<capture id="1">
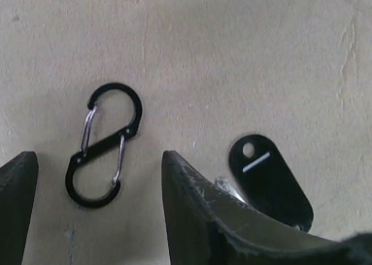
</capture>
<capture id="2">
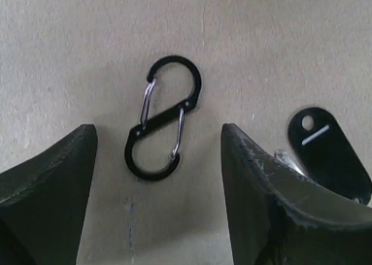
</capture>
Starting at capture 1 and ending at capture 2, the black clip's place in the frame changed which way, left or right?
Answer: right
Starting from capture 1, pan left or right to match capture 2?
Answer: left
